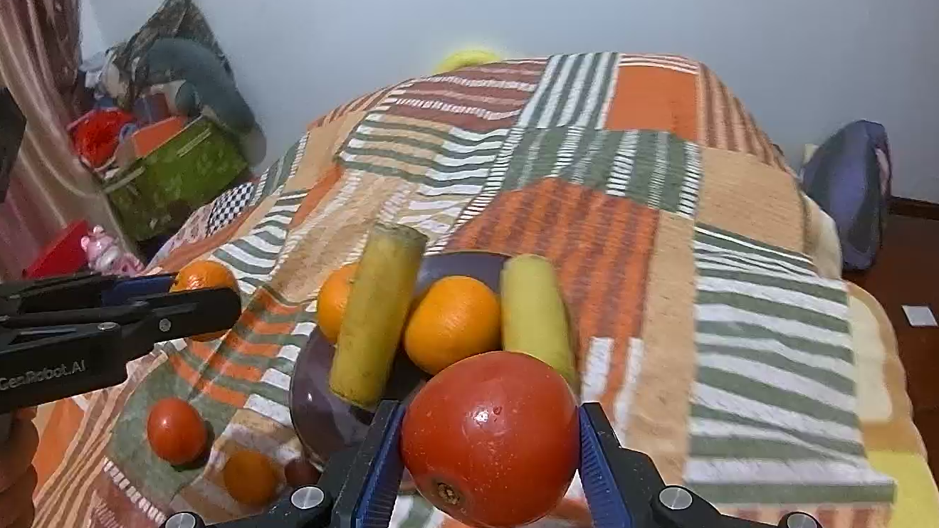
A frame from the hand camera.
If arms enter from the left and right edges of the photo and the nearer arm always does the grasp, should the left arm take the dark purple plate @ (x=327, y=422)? Yes.
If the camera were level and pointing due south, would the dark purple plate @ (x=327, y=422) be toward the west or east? East.
